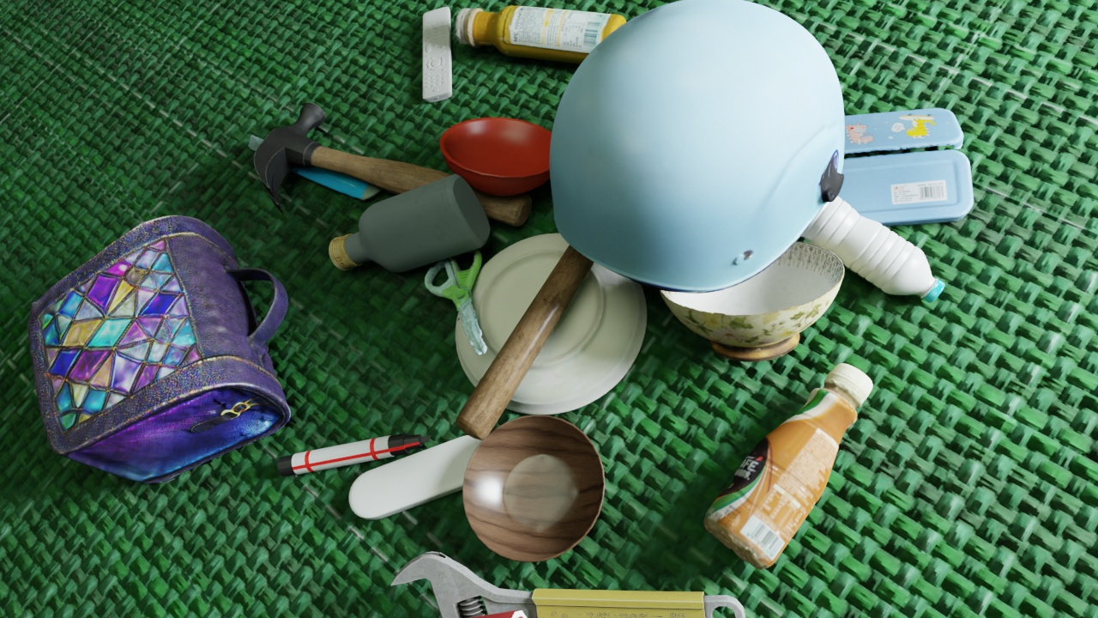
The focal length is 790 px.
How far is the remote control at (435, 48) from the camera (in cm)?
90.0
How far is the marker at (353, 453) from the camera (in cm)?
71.3
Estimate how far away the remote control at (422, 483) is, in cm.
69.1
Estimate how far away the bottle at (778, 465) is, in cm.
59.7
